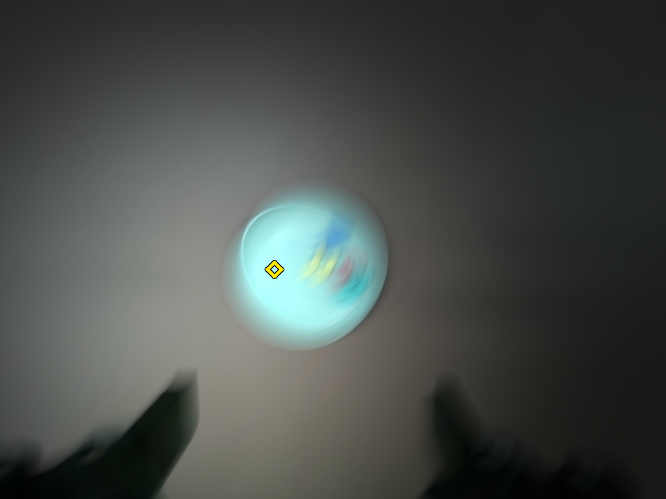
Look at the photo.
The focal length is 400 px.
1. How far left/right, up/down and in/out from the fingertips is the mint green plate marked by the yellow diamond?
Left 7.7 cm, up 0.6 cm, forward 40.4 cm.
